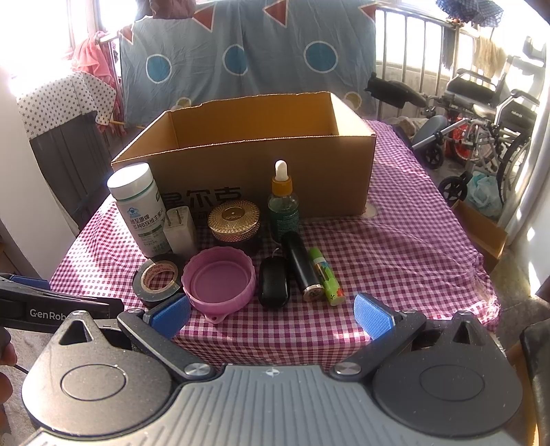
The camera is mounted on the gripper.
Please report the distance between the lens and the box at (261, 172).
26.5 cm
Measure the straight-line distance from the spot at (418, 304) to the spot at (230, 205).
21.8 cm
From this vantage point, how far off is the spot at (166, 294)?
22.7 cm
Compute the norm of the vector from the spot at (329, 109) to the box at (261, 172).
22.5 cm
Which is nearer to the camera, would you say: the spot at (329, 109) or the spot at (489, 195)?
The spot at (329, 109)
